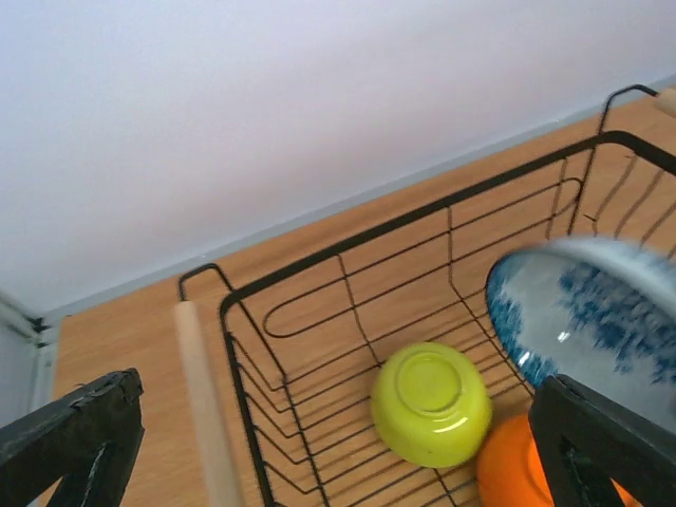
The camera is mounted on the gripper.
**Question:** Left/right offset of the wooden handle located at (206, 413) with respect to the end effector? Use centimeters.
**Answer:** 7.9 cm to the left

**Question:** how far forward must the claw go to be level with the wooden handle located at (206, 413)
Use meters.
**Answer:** 0.107 m

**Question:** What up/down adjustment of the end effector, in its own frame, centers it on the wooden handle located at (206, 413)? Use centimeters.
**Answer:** 12.3 cm down

